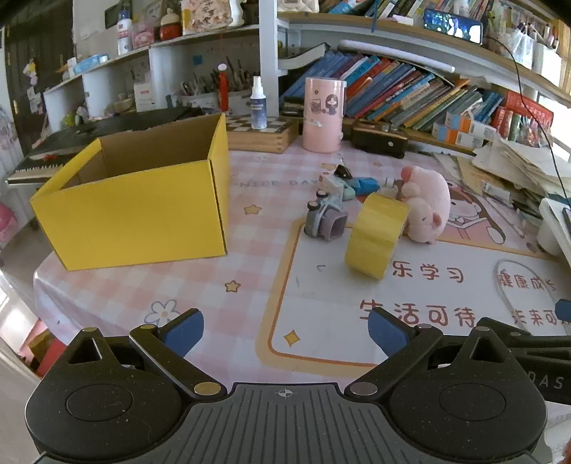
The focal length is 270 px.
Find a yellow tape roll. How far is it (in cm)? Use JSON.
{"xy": [381, 220], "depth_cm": 23.1}
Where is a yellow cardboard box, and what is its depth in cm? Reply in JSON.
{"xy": [141, 197], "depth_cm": 22.9}
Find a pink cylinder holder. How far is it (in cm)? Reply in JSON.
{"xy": [324, 92], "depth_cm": 46.2}
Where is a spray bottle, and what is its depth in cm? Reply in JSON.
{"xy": [258, 99], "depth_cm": 49.0}
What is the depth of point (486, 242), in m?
0.327
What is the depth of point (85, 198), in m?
0.211
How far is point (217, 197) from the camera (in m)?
0.254
